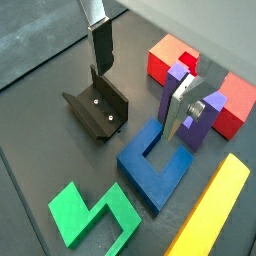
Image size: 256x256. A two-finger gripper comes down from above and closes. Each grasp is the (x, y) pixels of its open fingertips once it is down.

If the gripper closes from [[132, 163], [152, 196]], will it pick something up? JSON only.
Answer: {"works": false, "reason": "too_narrow"}

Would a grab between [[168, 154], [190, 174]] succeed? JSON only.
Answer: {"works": true}

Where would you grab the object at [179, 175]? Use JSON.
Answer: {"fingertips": [[127, 132], [155, 165]]}

